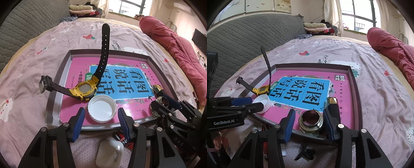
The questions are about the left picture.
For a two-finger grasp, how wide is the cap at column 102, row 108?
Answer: 5.0 centimetres or so.
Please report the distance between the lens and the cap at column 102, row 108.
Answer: It's roughly 13.8 centimetres from the lens.
